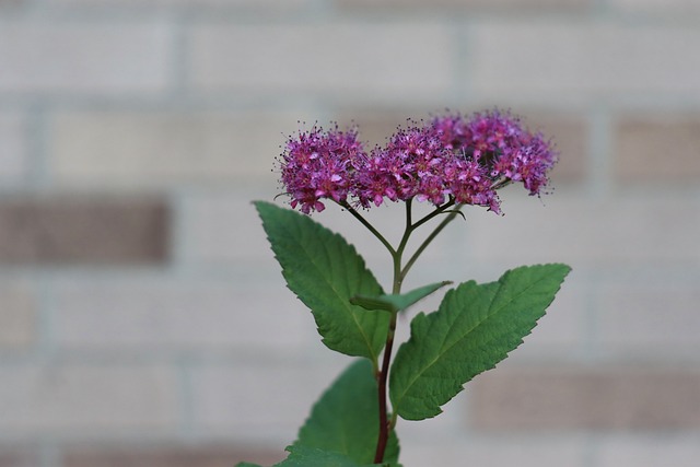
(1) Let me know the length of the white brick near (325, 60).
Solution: Approximately 19.5 cm.
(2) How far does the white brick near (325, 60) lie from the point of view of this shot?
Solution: Approximately 96.7 cm.
